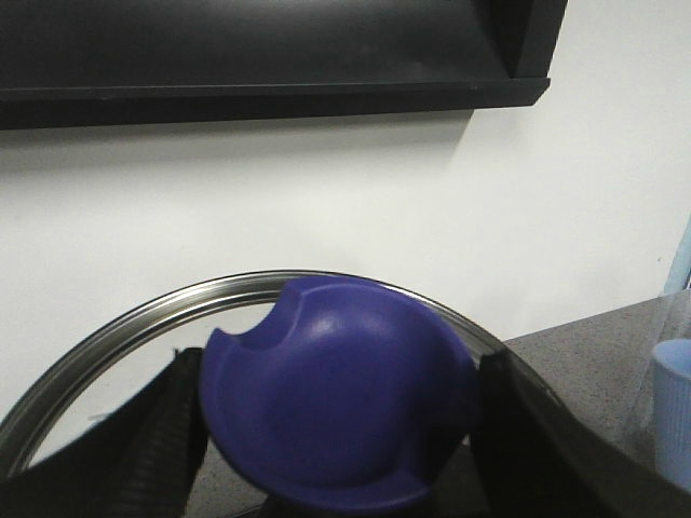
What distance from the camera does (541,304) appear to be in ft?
2.154

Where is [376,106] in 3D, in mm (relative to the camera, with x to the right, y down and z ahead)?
(21, -90, 364)

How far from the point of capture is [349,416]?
11.1 cm

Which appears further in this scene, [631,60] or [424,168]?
[631,60]

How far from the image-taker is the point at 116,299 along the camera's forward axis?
1.325ft

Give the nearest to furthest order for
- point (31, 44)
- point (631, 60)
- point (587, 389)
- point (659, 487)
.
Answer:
point (659, 487) < point (31, 44) < point (631, 60) < point (587, 389)

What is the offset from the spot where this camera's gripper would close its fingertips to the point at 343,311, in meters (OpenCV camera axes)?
(0.000, -0.015, 0.012)

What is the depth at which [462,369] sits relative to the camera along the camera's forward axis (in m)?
0.103

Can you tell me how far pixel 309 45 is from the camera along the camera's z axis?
336 millimetres

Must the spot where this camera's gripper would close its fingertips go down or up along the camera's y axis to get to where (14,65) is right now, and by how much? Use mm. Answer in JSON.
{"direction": "up", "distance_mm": 119}

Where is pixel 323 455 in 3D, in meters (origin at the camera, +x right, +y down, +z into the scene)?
(-0.004, 0.042, 0.104)

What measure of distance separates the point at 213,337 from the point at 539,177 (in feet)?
1.702

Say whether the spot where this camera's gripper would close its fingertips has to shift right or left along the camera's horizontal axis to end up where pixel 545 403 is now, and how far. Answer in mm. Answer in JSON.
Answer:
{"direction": "right", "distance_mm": 33}

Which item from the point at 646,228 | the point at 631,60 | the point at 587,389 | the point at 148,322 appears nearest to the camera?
the point at 148,322

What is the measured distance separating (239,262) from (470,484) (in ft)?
1.205

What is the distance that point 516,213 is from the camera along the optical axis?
1.860 feet

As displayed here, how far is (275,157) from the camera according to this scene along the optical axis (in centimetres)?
41.7

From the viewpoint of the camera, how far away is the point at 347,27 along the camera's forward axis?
0.349 meters

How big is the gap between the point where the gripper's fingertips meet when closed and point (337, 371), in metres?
0.004

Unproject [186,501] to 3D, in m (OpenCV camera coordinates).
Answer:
(-0.020, 0.034, 0.068)

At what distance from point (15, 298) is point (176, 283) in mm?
107

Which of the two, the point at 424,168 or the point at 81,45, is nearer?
the point at 81,45

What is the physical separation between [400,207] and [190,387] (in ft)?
1.381

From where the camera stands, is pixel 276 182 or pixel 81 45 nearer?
pixel 81 45

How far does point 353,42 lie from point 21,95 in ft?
0.640

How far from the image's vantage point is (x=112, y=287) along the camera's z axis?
1.309ft
